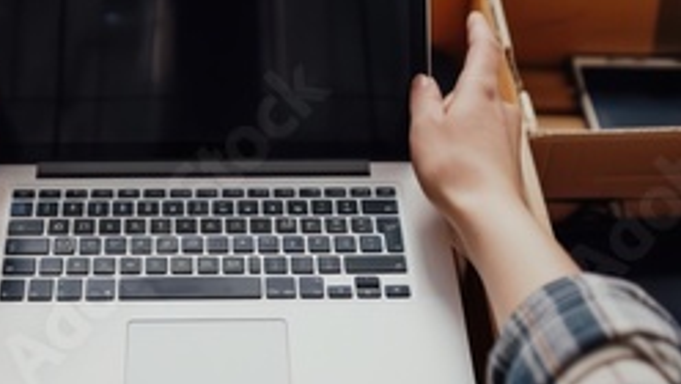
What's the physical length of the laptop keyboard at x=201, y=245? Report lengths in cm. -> 26.6 cm.
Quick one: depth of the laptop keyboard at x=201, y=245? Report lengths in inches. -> 36.8 in.
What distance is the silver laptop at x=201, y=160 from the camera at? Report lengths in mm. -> 974 mm.
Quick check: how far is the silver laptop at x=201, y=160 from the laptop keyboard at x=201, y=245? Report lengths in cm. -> 7.0 cm.
